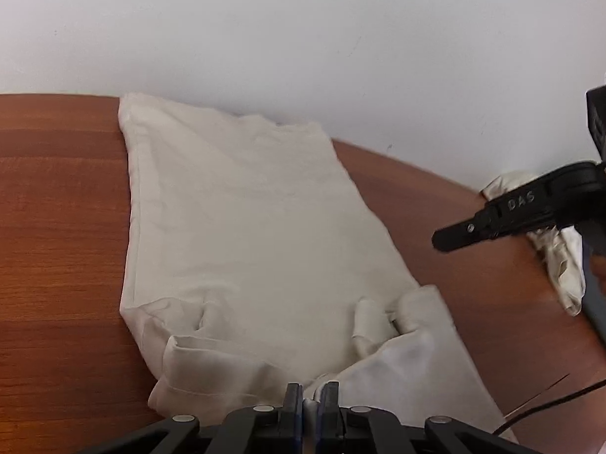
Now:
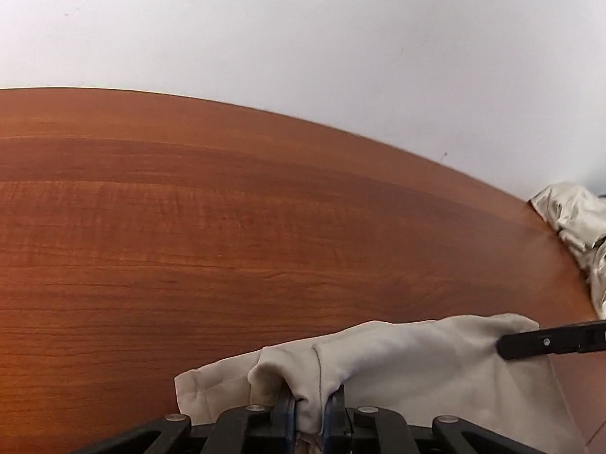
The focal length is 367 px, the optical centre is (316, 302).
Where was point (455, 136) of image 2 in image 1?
[397, 129]
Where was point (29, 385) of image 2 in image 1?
[14, 289]
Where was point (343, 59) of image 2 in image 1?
[286, 63]
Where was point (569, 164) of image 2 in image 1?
[517, 153]
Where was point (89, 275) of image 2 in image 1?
[70, 218]
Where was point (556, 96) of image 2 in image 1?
[493, 86]
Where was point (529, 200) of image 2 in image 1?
[481, 190]
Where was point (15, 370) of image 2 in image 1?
[4, 279]
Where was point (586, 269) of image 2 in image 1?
[542, 249]
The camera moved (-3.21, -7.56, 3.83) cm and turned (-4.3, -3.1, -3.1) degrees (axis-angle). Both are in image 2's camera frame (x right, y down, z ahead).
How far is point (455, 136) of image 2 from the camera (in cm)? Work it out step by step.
In image 1: (397, 129)
Lens distortion: too large to triangulate
Estimated depth: about 52.7 cm
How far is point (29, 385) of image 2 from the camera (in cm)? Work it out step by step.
In image 1: (14, 289)
Lens distortion: too large to triangulate
Estimated depth: about 14.5 cm
